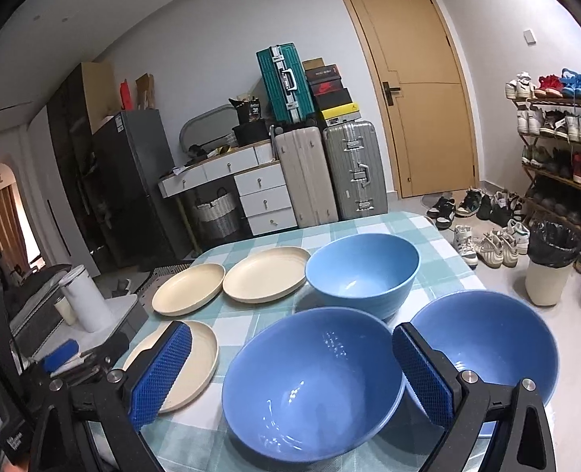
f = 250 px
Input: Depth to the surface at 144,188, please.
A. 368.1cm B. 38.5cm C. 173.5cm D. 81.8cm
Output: C
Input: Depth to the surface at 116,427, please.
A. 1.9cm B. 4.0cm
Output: B
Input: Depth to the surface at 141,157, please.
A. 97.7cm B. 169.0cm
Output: B
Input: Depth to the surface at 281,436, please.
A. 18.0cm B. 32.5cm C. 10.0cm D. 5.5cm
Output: A
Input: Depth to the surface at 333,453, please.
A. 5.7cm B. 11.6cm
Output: B
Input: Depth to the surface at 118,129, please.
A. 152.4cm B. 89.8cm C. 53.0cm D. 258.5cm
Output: A
